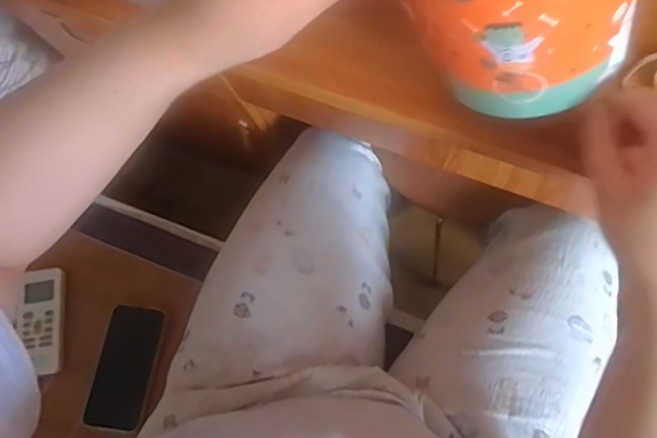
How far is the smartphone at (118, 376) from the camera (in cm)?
69.5
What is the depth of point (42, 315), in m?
0.703
